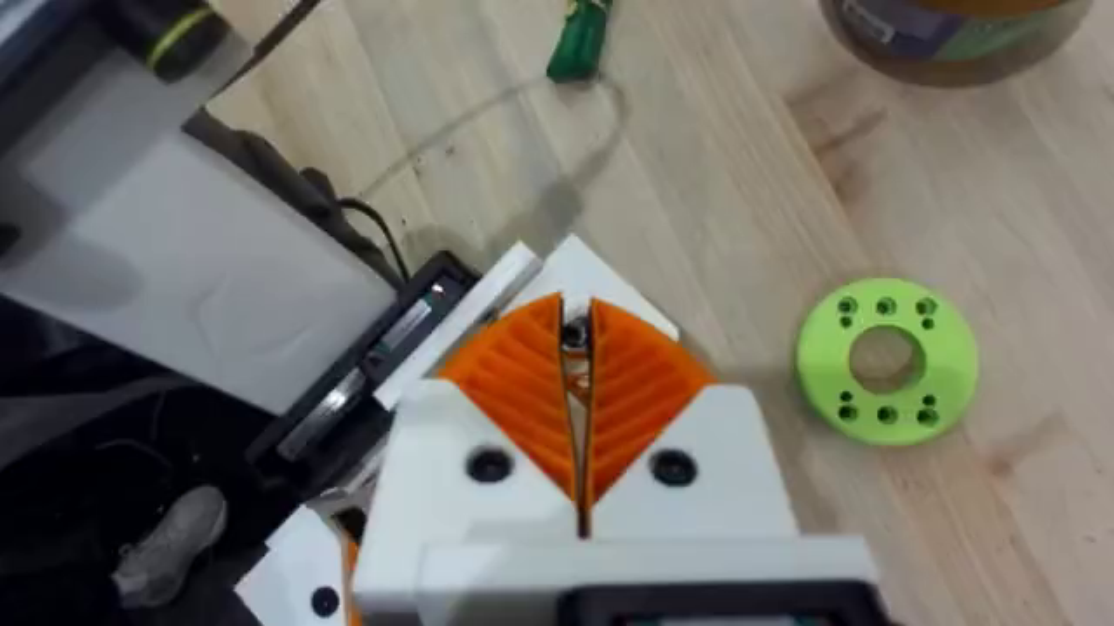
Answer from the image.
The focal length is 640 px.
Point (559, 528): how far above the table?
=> It's 30.4 cm up.
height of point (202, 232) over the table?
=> It's 24.1 cm up.
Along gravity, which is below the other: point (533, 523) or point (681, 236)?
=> It's point (681, 236).
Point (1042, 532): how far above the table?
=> It's 0.0 cm up.
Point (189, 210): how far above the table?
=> It's 24.6 cm up.
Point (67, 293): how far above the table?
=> It's 25.8 cm up.
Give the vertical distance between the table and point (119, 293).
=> It's 24.9 cm up.
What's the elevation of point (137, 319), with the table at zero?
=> Its height is 24.3 cm.
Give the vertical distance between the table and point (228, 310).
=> It's 22.6 cm up.
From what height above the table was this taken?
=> The camera is at 38.8 cm.
